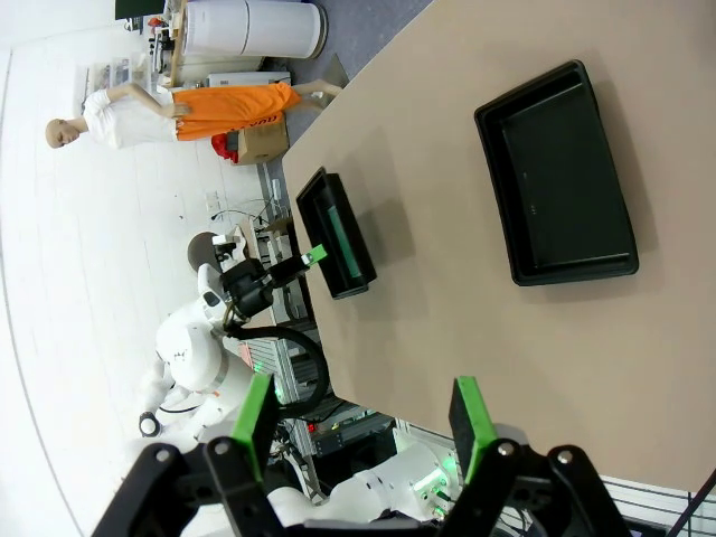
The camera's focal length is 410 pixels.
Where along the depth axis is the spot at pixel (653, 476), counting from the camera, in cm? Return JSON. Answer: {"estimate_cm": 29.2}
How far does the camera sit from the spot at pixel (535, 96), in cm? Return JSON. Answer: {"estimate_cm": 33.5}
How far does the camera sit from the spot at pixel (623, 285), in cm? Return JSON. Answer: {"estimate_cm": 31.3}
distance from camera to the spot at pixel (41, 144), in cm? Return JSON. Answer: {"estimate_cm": 253.5}
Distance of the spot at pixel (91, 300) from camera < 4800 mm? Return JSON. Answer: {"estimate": true}
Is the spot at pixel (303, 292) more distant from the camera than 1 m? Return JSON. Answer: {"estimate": true}
